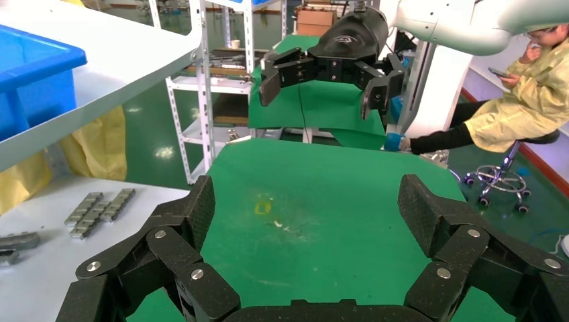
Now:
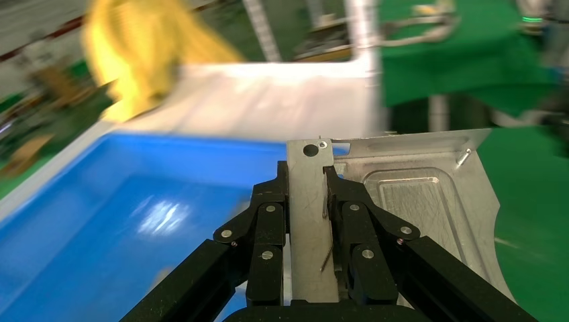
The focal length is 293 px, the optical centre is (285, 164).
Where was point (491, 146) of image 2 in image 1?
[292, 154]
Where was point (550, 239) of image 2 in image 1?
[299, 223]
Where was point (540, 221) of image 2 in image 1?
[299, 210]
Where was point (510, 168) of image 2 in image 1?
[298, 171]
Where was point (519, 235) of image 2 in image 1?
[279, 218]
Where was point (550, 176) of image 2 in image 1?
[322, 180]
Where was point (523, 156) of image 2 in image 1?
[311, 164]
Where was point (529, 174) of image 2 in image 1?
[309, 177]
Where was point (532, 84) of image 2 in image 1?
[358, 133]
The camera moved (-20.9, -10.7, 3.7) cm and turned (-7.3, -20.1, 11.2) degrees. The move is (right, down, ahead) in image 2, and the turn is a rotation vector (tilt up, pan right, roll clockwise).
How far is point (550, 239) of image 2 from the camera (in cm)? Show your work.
Same point in image 1: (299, 223)
Lens distortion: small
With the camera's turn undone = (299, 223) rotated by (7.3, 20.1, -11.2) degrees = (415, 174)
Parallax in x = 415 - 550 = -135 px
Pixels from centre = 415 - 285 = 130 px
Depth = (focal length * move right - pixels from centre * move ahead) / parallax = (293 * (-20.9) - 130 * 3.7) / (-135) = (-6123.7 - 481) / (-135) = -6604.7 / (-135) = 48.9 cm
